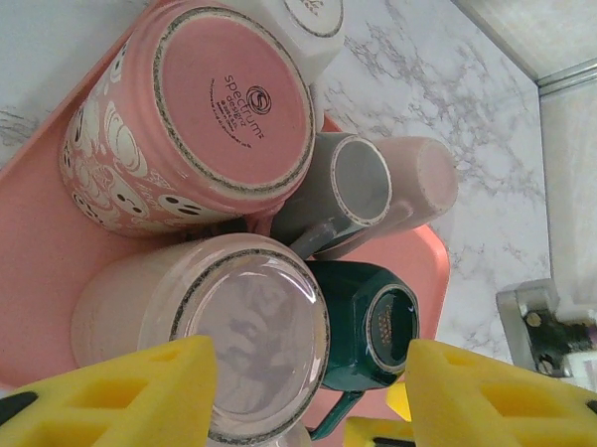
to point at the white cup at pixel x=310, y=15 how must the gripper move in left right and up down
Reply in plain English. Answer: 0.1 in to the left and 2.9 in up.
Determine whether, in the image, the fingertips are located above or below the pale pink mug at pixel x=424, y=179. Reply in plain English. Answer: The fingertips appear below the pale pink mug at pixel x=424, y=179 in the image.
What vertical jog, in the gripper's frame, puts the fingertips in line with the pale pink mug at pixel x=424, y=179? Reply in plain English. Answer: The gripper's vertical error to the pale pink mug at pixel x=424, y=179, expressed in its own frame, is 0.9 in down.
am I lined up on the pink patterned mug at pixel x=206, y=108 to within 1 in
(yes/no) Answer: no
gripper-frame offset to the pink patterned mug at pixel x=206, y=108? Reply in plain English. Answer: The gripper should go 1.6 in to the left, 1.7 in up and 3.1 in forward.
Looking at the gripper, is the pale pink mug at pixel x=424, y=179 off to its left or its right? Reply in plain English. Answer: Confirmed: right.
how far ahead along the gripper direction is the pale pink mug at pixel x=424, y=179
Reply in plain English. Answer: Roughly 7.0 in.
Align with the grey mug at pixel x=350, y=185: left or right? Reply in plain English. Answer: Right, as far as I can tell.
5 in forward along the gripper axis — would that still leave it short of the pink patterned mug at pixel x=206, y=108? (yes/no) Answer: no
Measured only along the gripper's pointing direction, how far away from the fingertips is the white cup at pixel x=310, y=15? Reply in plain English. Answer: 5.9 in in the pointing direction.
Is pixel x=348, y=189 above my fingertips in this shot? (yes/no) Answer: Yes.
